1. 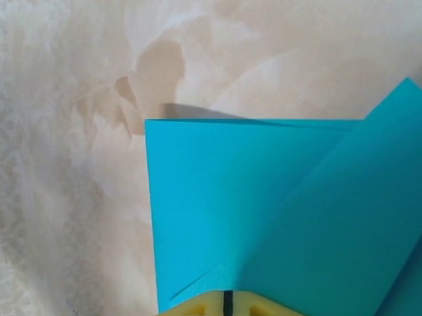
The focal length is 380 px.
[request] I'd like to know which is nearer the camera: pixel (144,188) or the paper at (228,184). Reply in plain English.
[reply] The paper at (228,184) is closer.
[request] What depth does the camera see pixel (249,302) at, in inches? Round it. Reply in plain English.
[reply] I'd say 3 inches.
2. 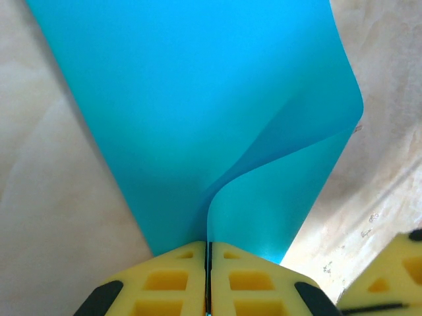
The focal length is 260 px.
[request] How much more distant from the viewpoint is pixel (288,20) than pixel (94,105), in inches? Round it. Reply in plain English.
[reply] Roughly 1 inch.
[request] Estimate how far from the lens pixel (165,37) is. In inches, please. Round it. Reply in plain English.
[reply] It's about 3 inches away.
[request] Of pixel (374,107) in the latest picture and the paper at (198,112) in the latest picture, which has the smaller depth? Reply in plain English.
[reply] It looks like the paper at (198,112) in the latest picture is nearer.
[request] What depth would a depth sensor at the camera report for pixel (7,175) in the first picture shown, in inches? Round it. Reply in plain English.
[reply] Roughly 10 inches from the viewpoint.
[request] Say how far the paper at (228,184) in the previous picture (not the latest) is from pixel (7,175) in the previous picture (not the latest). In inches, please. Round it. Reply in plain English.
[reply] Somewhere around 9 inches.
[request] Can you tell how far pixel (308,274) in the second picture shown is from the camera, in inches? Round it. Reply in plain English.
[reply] 5 inches from the camera.
